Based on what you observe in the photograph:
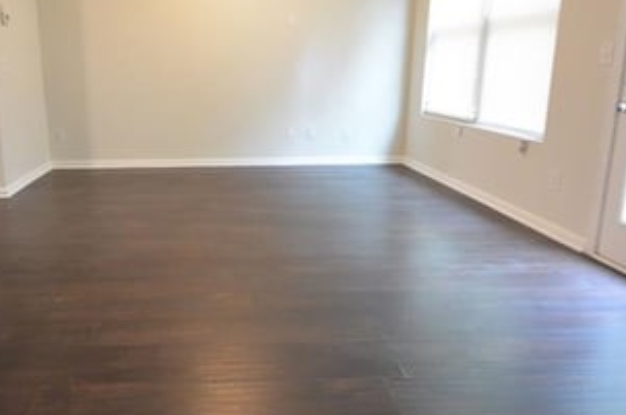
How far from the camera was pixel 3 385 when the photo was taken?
1637 mm

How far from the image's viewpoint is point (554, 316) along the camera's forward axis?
256 cm

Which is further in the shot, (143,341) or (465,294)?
(465,294)

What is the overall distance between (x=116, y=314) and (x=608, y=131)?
2950mm

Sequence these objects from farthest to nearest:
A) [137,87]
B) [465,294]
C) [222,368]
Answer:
1. [137,87]
2. [465,294]
3. [222,368]

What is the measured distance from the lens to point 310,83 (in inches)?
208

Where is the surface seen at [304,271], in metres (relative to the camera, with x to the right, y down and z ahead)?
(-0.10, 0.36, 2.81)

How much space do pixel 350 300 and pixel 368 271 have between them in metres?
0.38

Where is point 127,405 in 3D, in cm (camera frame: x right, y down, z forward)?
(-68, 70, 163)

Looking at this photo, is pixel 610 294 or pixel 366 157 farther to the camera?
pixel 366 157

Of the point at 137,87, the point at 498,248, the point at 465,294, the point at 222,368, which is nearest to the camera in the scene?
the point at 222,368

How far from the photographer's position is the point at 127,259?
2767 millimetres

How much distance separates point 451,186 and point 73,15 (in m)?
4.31

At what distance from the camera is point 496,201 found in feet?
13.7

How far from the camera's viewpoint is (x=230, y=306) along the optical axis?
2.35 meters

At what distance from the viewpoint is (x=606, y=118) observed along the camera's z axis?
3092mm

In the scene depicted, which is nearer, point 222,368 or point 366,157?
point 222,368

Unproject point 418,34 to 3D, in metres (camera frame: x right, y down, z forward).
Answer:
(1.06, -1.93, 5.21)

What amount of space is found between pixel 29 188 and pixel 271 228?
2.58 metres

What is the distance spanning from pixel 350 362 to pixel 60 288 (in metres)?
1.56

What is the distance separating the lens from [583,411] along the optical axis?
1939 millimetres

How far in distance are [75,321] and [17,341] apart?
10.4 inches

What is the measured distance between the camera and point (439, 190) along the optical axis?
15.4 feet
